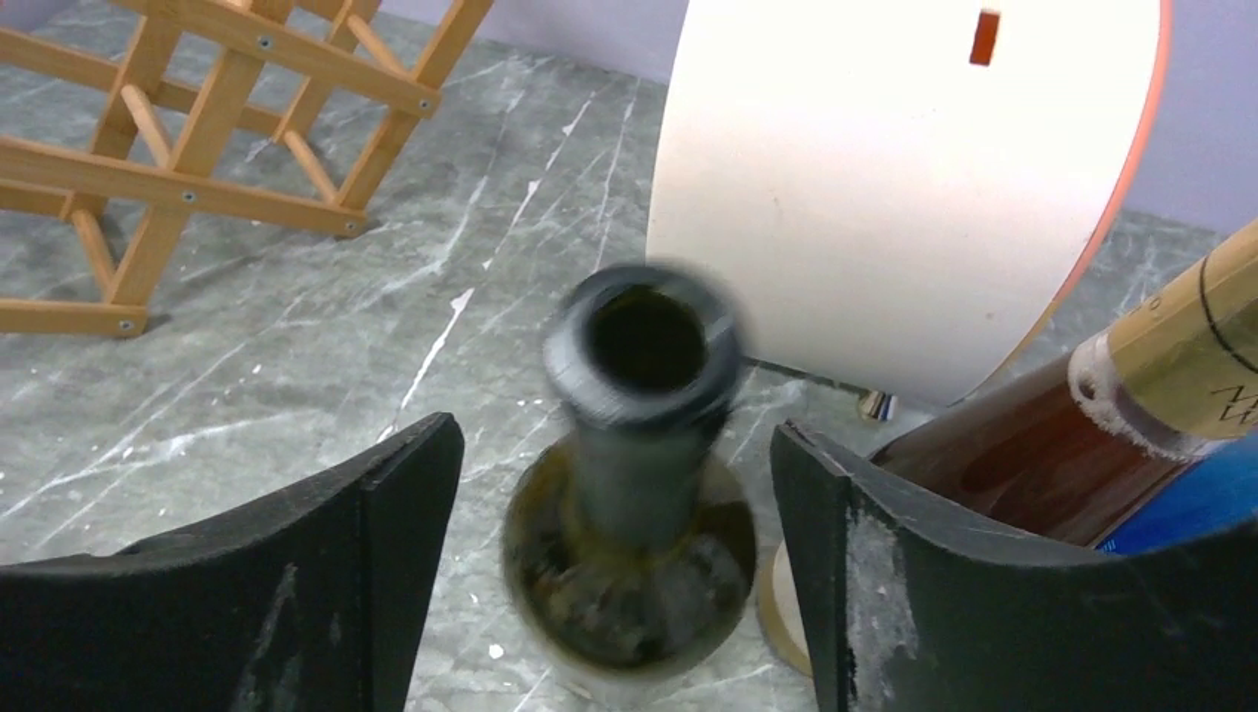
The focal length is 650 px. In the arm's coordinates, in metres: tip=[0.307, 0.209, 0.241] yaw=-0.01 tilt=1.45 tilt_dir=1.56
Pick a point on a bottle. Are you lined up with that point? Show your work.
Bottle: at (1062, 448)
Spot straight below the gripper: (615, 433)
Error right in the image ≈ 0.102 m
Error up in the image ≈ -0.005 m
Image right, in the arm's axes = (cos(yaw), sin(yaw)) = (cos(-0.01), sin(-0.01)) = (1.000, -0.010)
Image up, in the arm's axes = (-sin(yaw), cos(yaw)) = (0.010, 1.000)
Move = error right * image right + error up * image up = 0.102 * (1.000, -0.010) + (-0.005) * (0.010, 1.000) = (0.102, -0.006) m
Goal = tip + move = (0.307, 0.209) + (0.102, -0.006) = (0.409, 0.203) m
Distance to move = sqrt(0.102^2 + (-0.006)^2) = 0.102 m
Lined up (within 0.02 m)? 0.102 >= 0.02, so no
